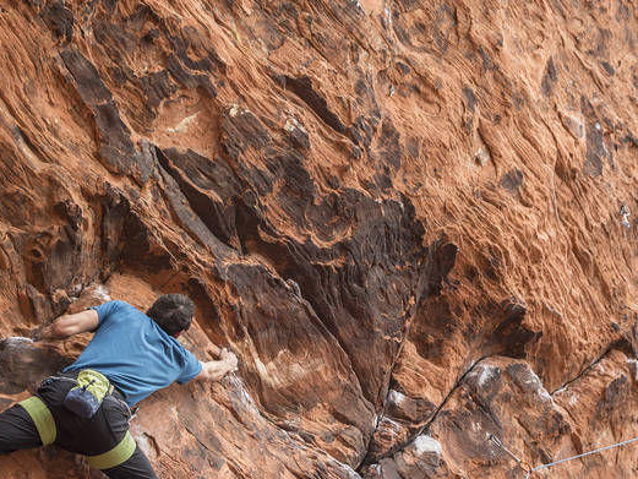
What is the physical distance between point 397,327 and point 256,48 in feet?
7.26

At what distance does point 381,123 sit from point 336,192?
755 millimetres

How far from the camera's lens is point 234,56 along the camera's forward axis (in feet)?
19.5

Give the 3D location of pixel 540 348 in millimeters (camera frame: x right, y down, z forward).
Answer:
(1791, 881, 6745)

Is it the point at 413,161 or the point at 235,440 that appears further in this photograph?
the point at 413,161

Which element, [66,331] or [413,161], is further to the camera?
[413,161]

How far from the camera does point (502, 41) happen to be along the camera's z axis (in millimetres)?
7264

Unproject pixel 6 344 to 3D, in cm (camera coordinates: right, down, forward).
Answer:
(-171, 58, 471)

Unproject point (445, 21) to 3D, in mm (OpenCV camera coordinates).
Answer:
(1042, -1780, 7121)

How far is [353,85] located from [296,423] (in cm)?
251

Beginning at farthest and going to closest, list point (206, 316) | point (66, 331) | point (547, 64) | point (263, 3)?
point (547, 64) → point (263, 3) → point (206, 316) → point (66, 331)

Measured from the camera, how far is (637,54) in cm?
859

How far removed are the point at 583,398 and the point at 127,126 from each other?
422 cm

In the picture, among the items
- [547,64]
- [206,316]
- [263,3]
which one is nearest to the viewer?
[206,316]

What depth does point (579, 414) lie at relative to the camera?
6844mm

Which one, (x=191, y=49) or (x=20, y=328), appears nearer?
(x=20, y=328)

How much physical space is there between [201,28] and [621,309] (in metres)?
4.29

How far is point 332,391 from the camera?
566cm

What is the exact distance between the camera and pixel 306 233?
581 cm

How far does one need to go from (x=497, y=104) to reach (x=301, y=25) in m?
1.81

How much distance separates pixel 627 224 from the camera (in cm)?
777

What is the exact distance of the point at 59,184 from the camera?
16.3 ft

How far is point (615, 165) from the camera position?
7840 millimetres
